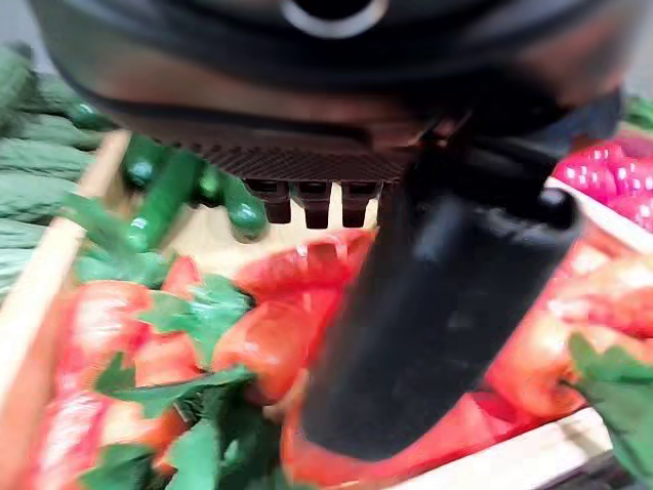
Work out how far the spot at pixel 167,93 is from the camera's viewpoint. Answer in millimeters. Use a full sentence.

Seen from the camera, the spot at pixel 167,93 lies at a depth of 50 millimeters.

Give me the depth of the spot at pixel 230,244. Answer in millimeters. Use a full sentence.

The estimated depth of the spot at pixel 230,244 from the camera is 255 millimeters.

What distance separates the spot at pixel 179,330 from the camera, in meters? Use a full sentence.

The estimated depth of the spot at pixel 179,330 from the camera is 0.149 meters.

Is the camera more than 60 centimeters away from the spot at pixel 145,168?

No.

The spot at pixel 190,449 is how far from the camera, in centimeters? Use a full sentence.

The spot at pixel 190,449 sits 8.4 centimeters from the camera.

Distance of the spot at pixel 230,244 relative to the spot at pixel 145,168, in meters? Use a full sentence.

The Euclidean distance from the spot at pixel 145,168 to the spot at pixel 230,244 measures 0.108 meters.

